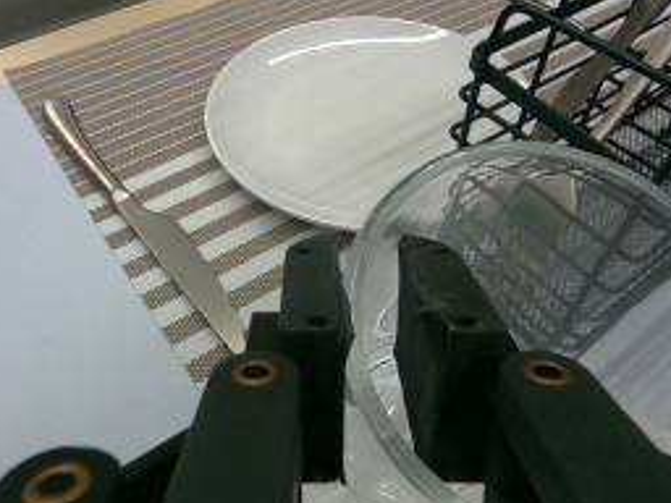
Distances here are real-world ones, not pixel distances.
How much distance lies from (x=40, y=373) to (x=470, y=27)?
1.224ft

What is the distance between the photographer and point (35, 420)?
0.23m

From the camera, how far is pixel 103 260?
286mm

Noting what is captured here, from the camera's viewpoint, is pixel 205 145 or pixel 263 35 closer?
pixel 205 145

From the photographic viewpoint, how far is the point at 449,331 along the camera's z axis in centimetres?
7.7

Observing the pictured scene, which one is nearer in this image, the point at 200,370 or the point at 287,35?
the point at 200,370

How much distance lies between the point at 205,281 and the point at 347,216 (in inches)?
3.06

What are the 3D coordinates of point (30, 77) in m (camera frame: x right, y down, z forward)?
(-0.211, -0.121, 0.386)

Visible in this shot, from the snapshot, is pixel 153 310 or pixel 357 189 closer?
pixel 153 310

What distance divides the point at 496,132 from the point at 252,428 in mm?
315

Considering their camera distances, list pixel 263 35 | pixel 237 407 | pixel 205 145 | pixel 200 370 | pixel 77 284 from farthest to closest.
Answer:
1. pixel 263 35
2. pixel 205 145
3. pixel 77 284
4. pixel 200 370
5. pixel 237 407

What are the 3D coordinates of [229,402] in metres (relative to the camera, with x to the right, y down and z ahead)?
(-0.012, 0.017, 0.066)

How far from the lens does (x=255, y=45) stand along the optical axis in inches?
14.87

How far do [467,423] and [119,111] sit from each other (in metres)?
0.34

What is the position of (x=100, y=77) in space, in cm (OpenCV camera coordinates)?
(-16.2, -12.0, 38.6)

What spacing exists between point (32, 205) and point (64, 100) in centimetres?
9.1

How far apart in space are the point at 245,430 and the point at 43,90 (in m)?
0.39

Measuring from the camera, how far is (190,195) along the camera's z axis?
1.036 feet

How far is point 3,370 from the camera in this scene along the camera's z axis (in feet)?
0.81

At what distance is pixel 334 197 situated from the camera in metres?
0.31

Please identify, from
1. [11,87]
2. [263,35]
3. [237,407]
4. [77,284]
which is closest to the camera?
[237,407]

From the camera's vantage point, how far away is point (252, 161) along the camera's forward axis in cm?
32.1

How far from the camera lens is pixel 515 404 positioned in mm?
67
